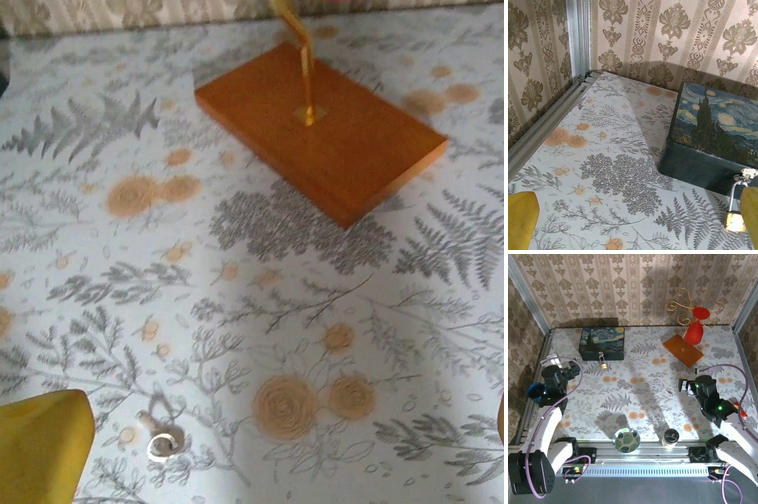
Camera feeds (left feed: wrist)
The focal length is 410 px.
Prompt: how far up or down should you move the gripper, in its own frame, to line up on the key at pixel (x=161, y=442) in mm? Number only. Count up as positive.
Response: -134

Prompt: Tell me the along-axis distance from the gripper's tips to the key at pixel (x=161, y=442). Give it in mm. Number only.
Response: 103

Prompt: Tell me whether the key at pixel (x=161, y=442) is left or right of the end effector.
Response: left

